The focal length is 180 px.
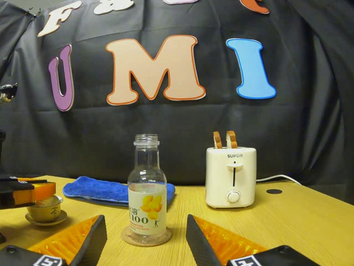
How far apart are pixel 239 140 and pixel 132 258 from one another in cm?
56.7

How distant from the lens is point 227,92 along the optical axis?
646mm

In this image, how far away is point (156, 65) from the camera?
2.127 feet

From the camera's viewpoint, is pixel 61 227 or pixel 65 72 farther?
pixel 65 72

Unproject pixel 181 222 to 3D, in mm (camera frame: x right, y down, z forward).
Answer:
(16, 231, 359)

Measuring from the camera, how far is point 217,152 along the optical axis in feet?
1.433

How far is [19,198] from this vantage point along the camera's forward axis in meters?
0.177

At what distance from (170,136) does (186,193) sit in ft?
0.803

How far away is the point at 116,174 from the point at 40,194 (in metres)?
0.463

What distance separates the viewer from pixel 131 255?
215 millimetres

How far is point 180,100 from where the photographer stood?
2.141ft

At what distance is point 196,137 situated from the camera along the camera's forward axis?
656 mm

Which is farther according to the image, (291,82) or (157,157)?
(291,82)

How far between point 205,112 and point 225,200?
0.368m

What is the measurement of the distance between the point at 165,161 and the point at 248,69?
53.8 centimetres

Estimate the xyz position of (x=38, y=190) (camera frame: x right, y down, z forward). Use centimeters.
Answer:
(-24.7, 11.5, 22.7)

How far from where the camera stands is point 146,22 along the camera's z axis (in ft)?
2.172

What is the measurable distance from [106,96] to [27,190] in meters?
0.543

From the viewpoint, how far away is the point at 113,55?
0.655 m

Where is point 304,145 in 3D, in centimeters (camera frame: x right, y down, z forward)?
(55.4, 4.7, 61.3)

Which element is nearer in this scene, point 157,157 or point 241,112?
point 157,157
